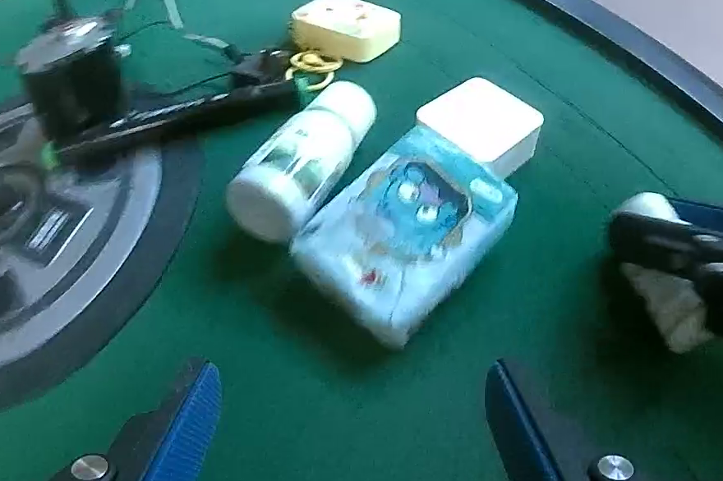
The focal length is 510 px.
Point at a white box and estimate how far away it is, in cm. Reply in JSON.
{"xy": [482, 120], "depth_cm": 22.2}
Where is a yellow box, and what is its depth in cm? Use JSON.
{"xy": [347, 29], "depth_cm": 28.4}
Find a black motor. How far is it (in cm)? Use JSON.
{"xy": [71, 83], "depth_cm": 22.0}
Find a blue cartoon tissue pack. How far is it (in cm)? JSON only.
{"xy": [407, 230], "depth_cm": 18.3}
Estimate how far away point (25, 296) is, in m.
0.189
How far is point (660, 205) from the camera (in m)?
0.175
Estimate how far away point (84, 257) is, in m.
0.203
